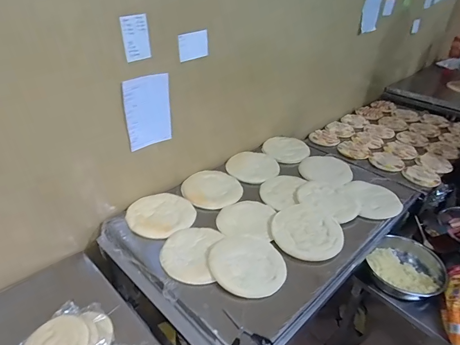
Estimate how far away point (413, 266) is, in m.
1.100
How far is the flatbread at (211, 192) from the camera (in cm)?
115.8
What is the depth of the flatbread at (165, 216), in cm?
104.1
